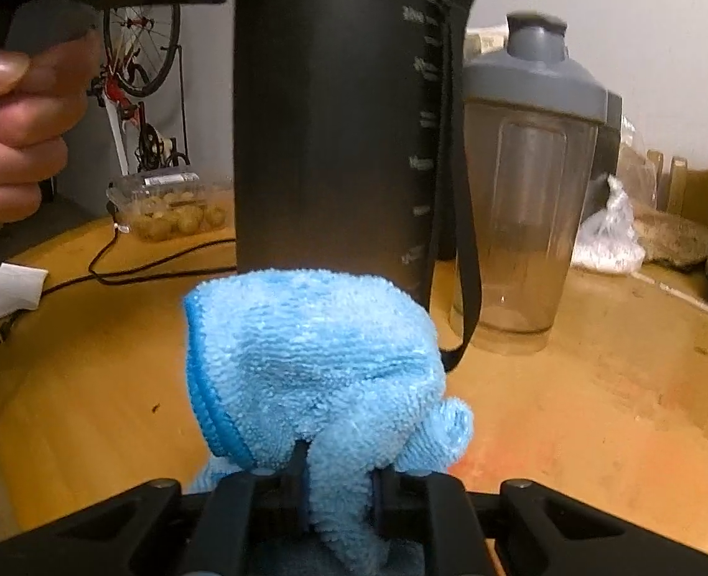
Less than 3 inches between the lens and the surface at (336, 193)? Answer in JSON.

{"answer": false}

what depth is the surface at (236, 568) at
(Unit: inches) Answer in JSON.

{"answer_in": 2.2}

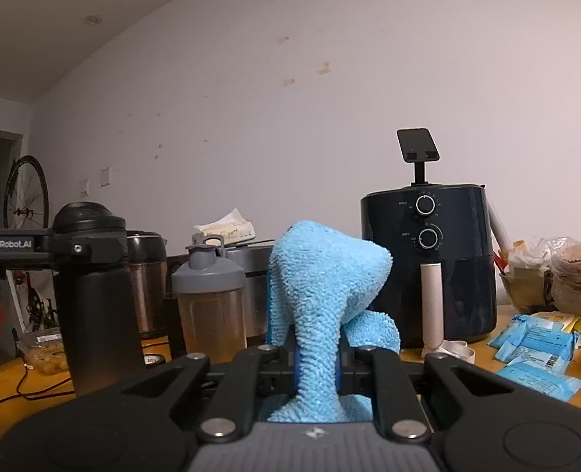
Less than 3.4 inches between the lens and the surface at (61, 296)? Answer in JSON.

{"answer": false}

what depth is the surface at (249, 404) at
(Unit: inches) Answer in JSON.

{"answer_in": 2.5}

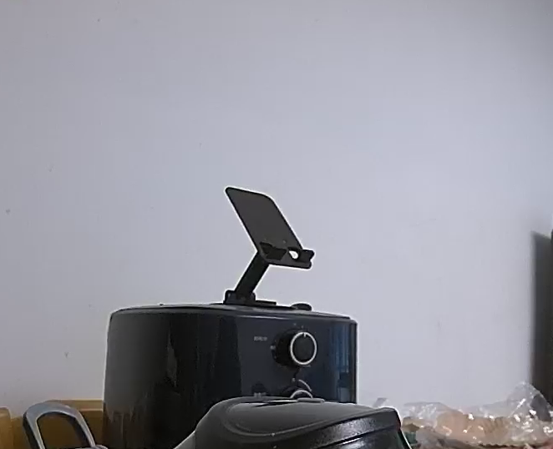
Less than 30 inches between the lens and the surface at (137, 146)? Answer in JSON.

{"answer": false}

what depth is the surface at (541, 356) at
(Unit: inches) Answer in JSON.

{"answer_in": 63.0}

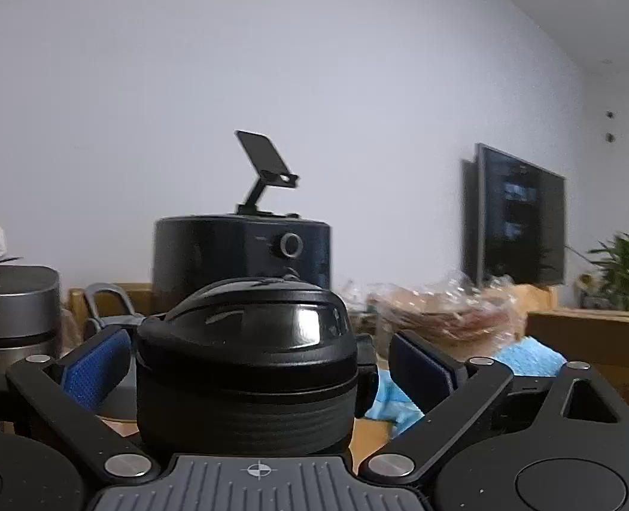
Less than 130 inches between the lens and the surface at (547, 109)? Answer in JSON.

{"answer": true}

what depth is the surface at (411, 156) at
(Unit: inches) Answer in JSON.

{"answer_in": 56.9}

